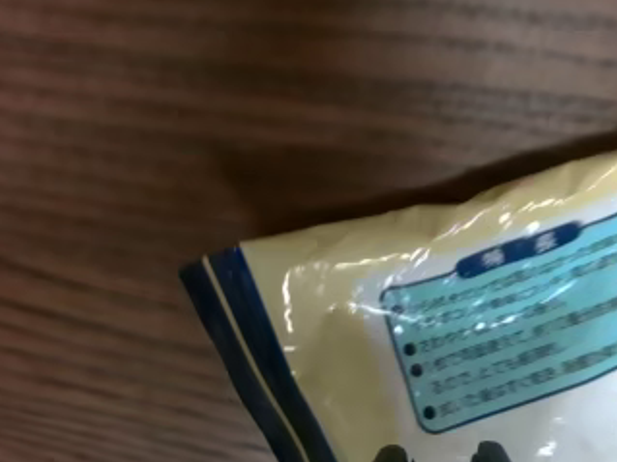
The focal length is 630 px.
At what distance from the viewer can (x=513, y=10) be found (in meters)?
0.132

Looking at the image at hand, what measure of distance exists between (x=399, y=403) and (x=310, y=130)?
0.208ft

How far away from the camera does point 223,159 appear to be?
0.481 feet

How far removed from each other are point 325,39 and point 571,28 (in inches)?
2.11

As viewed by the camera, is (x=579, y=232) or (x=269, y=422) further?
(x=269, y=422)

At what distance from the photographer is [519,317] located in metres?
0.130

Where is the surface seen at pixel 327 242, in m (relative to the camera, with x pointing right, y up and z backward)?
(0.005, -0.003, -0.140)

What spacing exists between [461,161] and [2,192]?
10.2 cm

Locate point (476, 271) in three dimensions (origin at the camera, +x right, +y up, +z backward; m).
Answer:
(0.036, -0.009, -0.129)

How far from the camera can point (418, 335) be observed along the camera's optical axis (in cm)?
13.2

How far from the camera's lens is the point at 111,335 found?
6.32 inches

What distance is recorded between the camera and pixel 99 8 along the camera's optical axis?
14.1 centimetres

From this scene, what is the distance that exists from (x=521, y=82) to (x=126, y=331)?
0.359 ft

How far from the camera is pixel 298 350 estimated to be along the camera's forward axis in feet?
0.450

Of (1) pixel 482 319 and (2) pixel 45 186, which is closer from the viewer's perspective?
(1) pixel 482 319

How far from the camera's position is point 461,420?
13.7cm

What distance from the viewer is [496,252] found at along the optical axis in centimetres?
12.9

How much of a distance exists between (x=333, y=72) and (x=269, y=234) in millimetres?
40

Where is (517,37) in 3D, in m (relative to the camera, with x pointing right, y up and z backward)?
(0.046, 0.042, -0.133)

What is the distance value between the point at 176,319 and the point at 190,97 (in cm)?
5.2

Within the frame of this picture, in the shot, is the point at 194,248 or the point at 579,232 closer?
the point at 579,232
